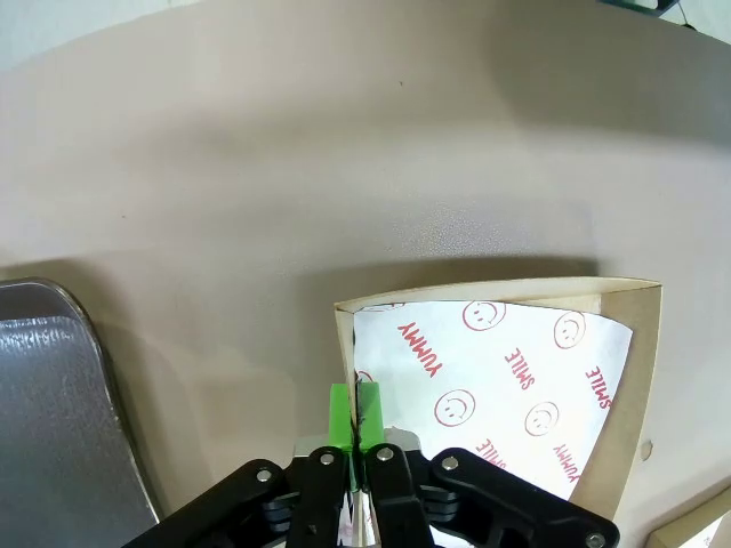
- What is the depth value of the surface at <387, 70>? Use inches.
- 5.7 inches.
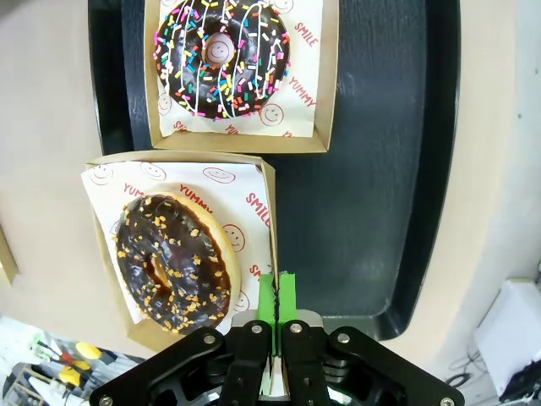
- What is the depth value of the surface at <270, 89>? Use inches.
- 7.5 inches.
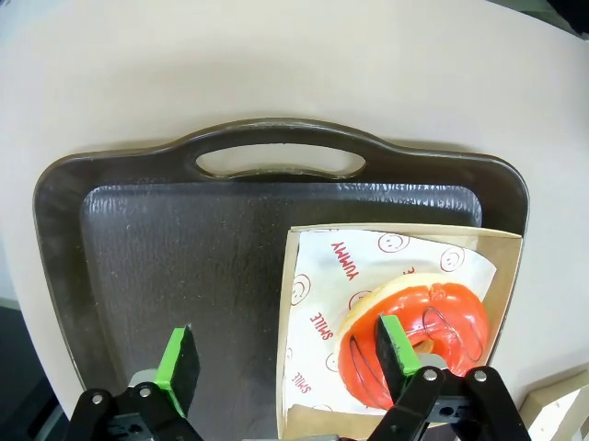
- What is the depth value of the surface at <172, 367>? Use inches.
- 4.0 inches.
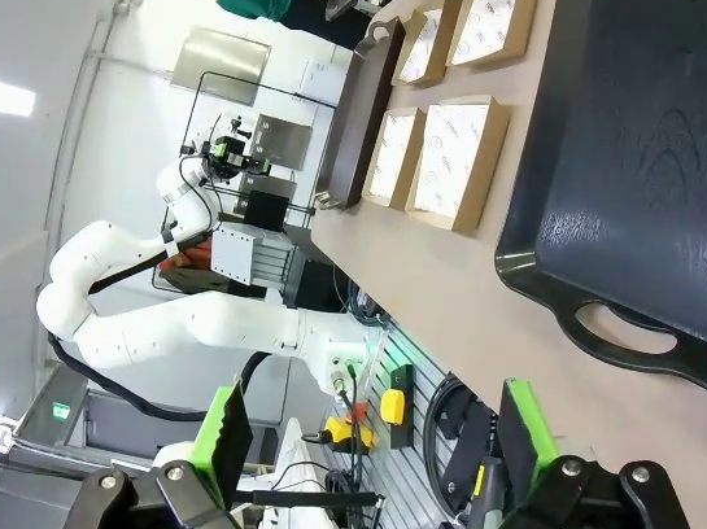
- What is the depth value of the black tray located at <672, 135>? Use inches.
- 9.9 inches.
